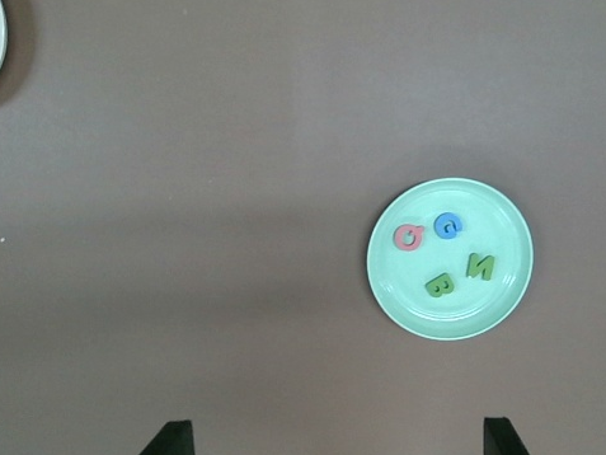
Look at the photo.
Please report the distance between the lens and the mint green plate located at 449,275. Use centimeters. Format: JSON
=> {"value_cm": 60.6}
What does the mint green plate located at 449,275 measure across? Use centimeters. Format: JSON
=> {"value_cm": 19.8}
